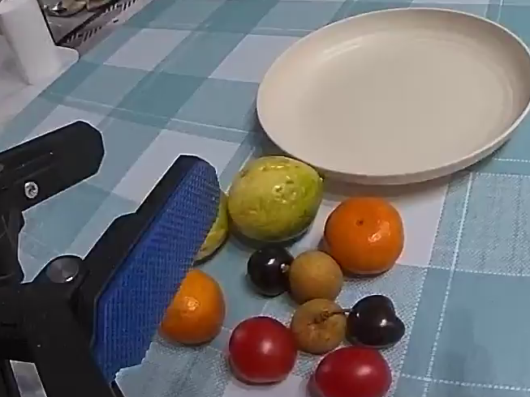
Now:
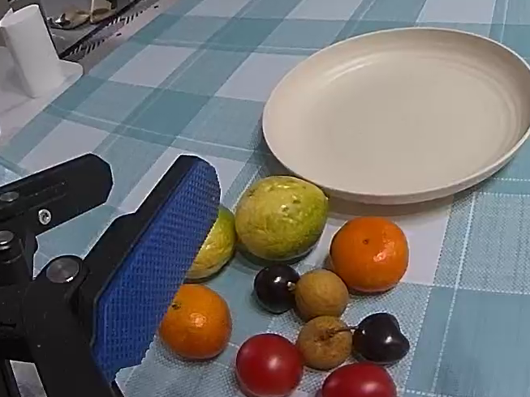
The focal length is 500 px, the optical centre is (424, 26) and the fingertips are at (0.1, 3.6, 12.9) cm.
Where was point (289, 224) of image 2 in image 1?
[283, 204]
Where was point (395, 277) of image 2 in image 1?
[390, 259]
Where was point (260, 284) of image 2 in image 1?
[253, 267]
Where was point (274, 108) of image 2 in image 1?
[269, 88]
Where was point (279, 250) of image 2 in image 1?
[272, 232]
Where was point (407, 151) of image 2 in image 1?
[403, 130]
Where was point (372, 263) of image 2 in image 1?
[367, 245]
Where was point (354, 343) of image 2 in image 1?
[348, 326]
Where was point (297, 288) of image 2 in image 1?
[291, 271]
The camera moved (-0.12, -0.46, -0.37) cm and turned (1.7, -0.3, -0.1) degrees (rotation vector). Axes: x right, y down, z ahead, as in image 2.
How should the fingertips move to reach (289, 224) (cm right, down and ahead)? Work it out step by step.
Same point in image 1: (283, 204)
Lens distortion: too large to triangulate
Depth by eye ≈ 23.5 cm
Right of the camera ≈ -6.9 cm
Down from the camera ≈ 10.1 cm
From the fingertips = (right, down, depth) - fingertips = (-6.9, 10.1, 23.5) - (0.1, 3.6, 12.9) = (-7.0, 6.5, 10.6) cm
Between the fingers? no
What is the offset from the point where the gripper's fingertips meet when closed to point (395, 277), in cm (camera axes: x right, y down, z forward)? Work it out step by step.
Same point in image 1: (390, 259)
Lens distortion: too large to triangulate
Depth by eye ≈ 22.5 cm
Right of the camera ≈ -1.4 cm
Down from the camera ≈ 12.4 cm
From the fingertips = (right, down, depth) - fingertips = (-1.4, 12.4, 22.5) - (0.1, 3.6, 12.9) = (-1.5, 8.8, 9.6) cm
Between the fingers? no
